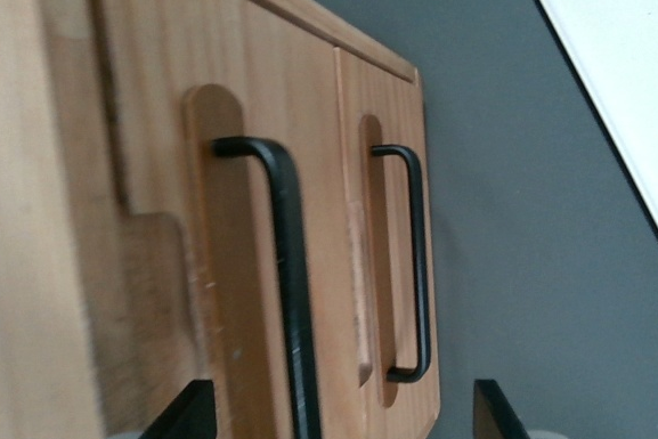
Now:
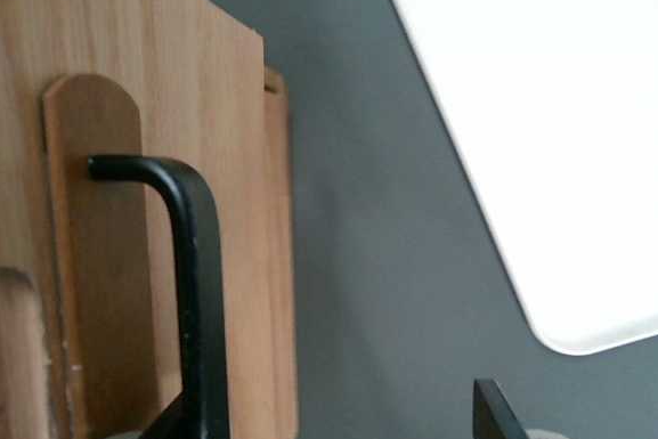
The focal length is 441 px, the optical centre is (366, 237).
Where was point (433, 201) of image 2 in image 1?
[578, 174]
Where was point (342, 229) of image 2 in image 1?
[481, 209]
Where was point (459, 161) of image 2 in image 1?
[604, 131]
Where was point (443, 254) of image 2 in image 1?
[589, 228]
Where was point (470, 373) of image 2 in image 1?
[624, 349]
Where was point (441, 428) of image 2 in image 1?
[593, 406]
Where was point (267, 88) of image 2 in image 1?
[406, 78]
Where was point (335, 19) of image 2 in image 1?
[468, 5]
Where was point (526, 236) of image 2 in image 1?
out of view
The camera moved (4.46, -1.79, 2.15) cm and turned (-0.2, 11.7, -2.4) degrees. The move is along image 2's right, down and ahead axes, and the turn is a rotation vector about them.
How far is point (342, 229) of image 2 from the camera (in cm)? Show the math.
Same point in image 1: (481, 209)
Lens distortion: small
Corrected for the turn = (481, 209) rotated by (0.2, -11.7, 2.4) degrees = (390, 211)
Shift in x = 390 - 342 = 48 px
Pixels from centre = 390 - 366 = 24 px
Depth = (focal length × move right - pixels from centre × move ahead) / shift = (441 × 4.46 - 24 × 2.15) / 48 = (1966.86 - 51.6) / 48 = 1915.26 / 48 = 39.9 cm
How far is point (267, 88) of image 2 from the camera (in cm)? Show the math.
Same point in image 1: (406, 78)
Lens distortion: small
Corrected for the turn = (406, 78) rotated by (0.2, -11.7, 2.4) degrees = (322, 76)
Shift in x = 322 - 267 = 55 px
Pixels from centre = 322 - 366 = -44 px
Depth = (focal length × move right - pixels from centre × move ahead) / shift = (441 × 4.46 - (-44) × 2.15) / 55 = (1966.86 - (-94.6)) / 55 = 2061.46 / 55 = 37.5 cm
